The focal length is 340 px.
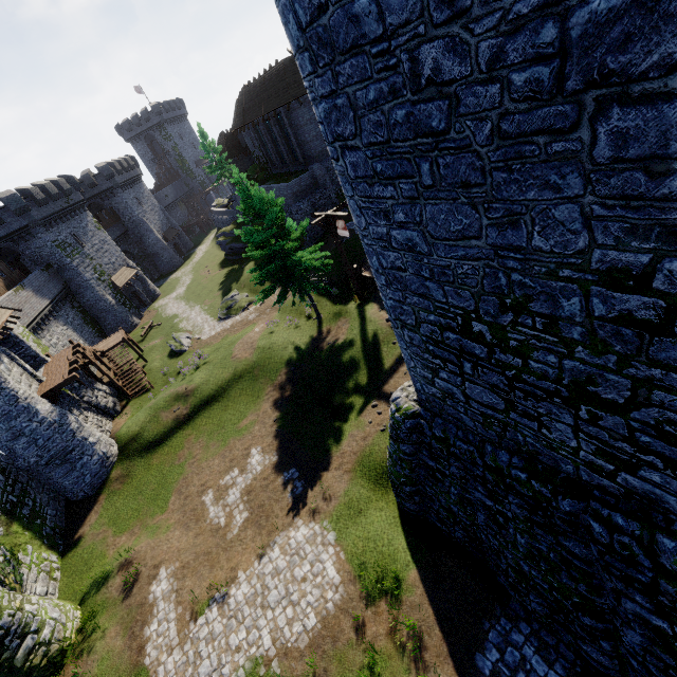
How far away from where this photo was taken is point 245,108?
4016cm

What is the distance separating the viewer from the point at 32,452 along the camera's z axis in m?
18.3

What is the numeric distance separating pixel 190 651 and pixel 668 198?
16552 mm

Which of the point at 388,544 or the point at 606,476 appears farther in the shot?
the point at 388,544

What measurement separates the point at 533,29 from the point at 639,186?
1.53 meters

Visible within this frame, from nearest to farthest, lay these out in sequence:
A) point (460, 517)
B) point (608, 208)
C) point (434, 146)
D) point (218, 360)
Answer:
point (608, 208), point (434, 146), point (460, 517), point (218, 360)

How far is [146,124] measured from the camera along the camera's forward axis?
226 feet

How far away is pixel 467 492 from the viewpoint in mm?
8992

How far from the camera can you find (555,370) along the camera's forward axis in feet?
15.5

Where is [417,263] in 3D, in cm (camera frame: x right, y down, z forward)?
(131, -124, 562)

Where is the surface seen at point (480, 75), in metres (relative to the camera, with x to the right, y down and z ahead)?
(1.34, -2.47, 3.18)

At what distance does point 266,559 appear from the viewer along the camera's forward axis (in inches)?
513

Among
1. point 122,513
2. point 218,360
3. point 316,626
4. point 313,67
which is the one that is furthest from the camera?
point 218,360

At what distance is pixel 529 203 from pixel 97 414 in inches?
1178

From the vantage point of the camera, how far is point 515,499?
283 inches

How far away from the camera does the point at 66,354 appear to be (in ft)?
76.3

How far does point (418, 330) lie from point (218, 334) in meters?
27.9

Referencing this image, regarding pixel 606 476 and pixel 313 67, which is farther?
pixel 606 476

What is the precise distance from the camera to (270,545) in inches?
531

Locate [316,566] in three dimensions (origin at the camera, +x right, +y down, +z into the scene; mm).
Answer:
(-774, 8134, 12078)

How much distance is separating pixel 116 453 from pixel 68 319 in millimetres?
21558

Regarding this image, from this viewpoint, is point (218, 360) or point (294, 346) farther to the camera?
point (218, 360)

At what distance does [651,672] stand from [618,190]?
8.34 m
